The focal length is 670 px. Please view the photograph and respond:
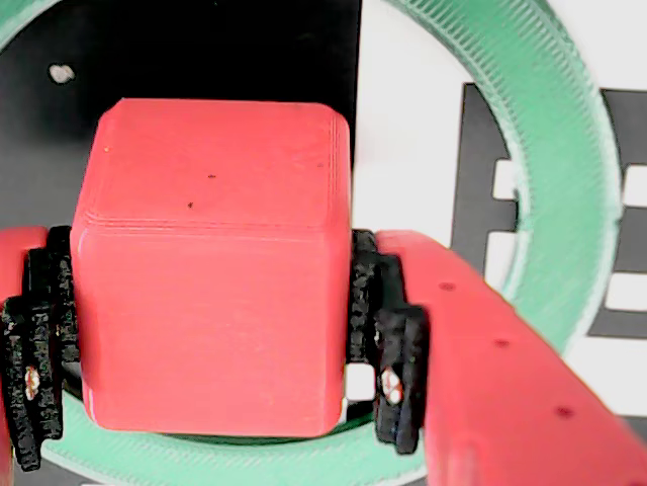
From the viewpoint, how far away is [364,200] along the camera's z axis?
3.14 inches

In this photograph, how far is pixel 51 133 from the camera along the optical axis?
0.250 feet
